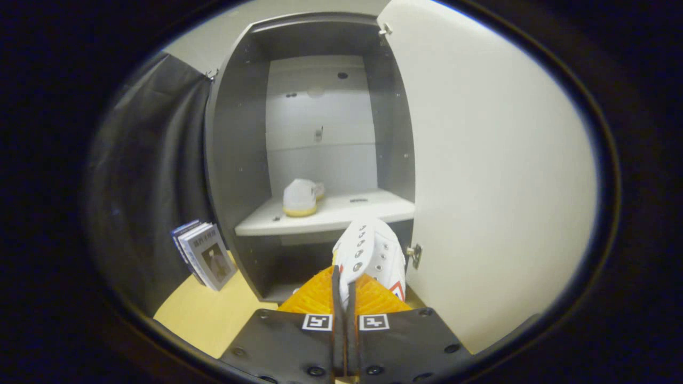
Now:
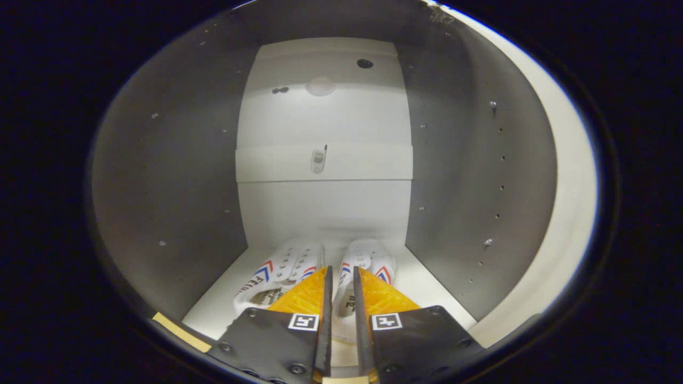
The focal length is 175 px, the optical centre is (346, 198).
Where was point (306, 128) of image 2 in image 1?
[310, 117]
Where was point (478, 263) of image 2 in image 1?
[407, 168]
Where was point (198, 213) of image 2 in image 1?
[252, 161]
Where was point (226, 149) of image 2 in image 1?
[261, 130]
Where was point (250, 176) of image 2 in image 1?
[275, 147]
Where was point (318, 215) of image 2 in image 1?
[320, 167]
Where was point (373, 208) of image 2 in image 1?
[353, 161]
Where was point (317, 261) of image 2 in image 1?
[322, 192]
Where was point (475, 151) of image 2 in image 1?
[396, 119]
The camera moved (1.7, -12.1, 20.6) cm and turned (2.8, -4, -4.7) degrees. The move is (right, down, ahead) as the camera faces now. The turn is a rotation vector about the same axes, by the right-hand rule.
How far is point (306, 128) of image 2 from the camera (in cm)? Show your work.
Same point in image 1: (310, 117)
Lens distortion: too large to triangulate
Estimated depth ~ 28.4 cm
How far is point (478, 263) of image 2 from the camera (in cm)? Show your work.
Same point in image 1: (407, 168)
Lens distortion: too large to triangulate
Estimated depth ~ 13.2 cm
